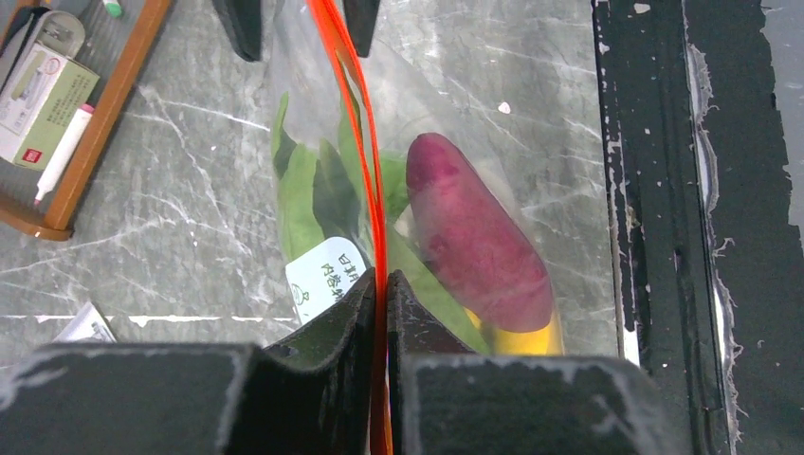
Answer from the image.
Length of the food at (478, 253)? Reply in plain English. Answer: close to 100 millimetres
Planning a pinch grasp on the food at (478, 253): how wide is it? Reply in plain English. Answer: Looks like 44 millimetres.
